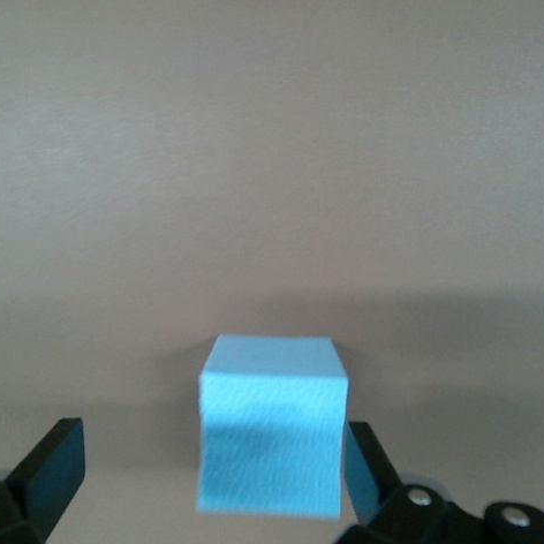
In the wrist view, how should the gripper be shifted to sit in line with the sky-blue block? Give it in mm.
=> 20 to the right and 11 up
How far forward of the tool tip is the sky-blue block, along the tool axis? Give it in mm.
=> 11
